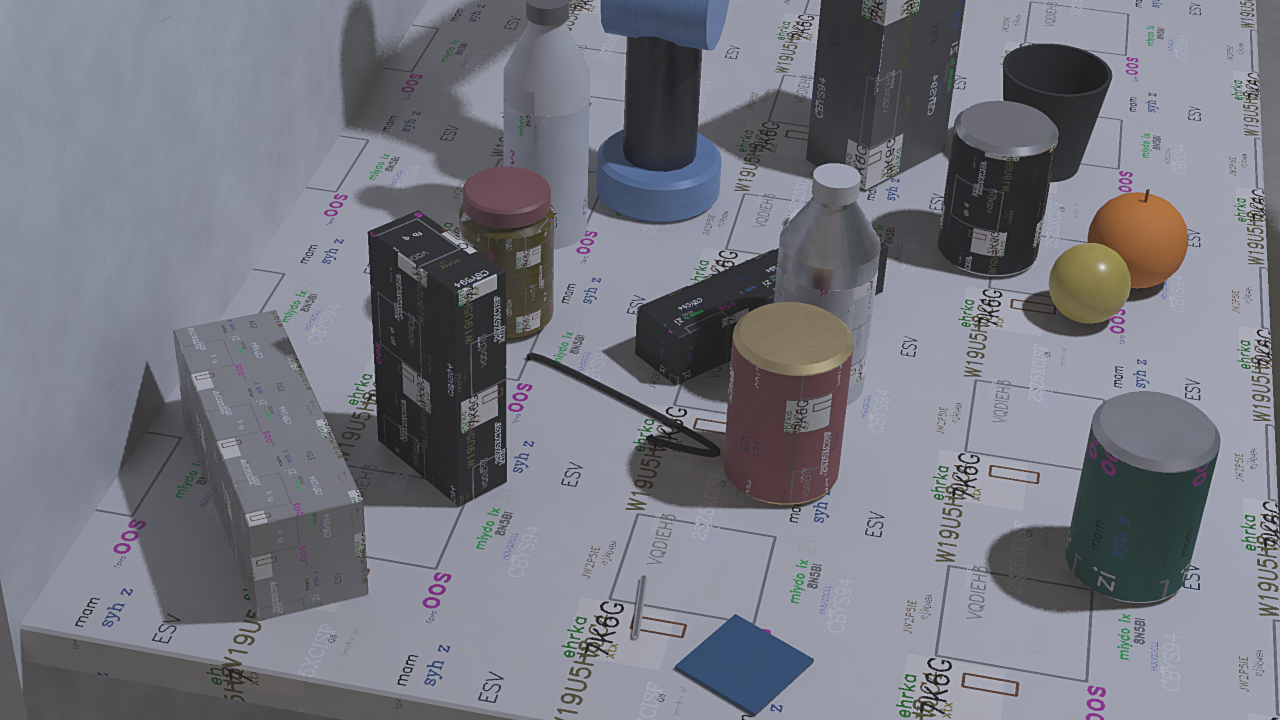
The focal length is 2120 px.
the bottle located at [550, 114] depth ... 4.9ft
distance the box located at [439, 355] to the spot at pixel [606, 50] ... 2.0ft
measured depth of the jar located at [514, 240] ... 4.6ft
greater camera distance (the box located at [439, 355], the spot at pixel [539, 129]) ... the spot at pixel [539, 129]
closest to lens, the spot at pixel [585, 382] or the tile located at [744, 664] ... the tile located at [744, 664]
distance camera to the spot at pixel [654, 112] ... 5.1ft
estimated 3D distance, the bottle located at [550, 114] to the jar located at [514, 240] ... 0.4ft
